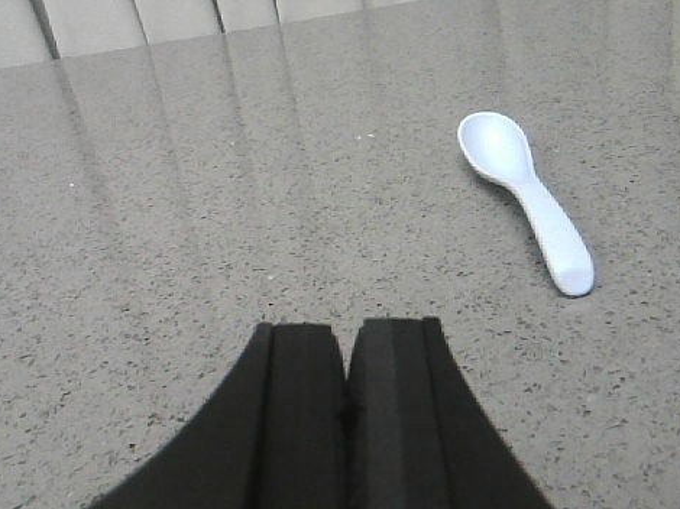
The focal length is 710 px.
1. Quick one: the surface at <631, 52> or the surface at <358, 15>, which is farther out from the camera?
the surface at <358, 15>
2. Range to the surface at <569, 200>? Give it in centimetres.
35.4 centimeters
3. Compare the depth of the surface at <604, 94> and the surface at <277, 437>; which is closer to the camera?
the surface at <277, 437>
4. I'd like the distance from the camera to the surface at <49, 297>. Give it in centimetres.
35.4 centimeters
5. How far does the camera sit from the surface at <264, 122>? Give it in centimetres.
51.2 centimeters
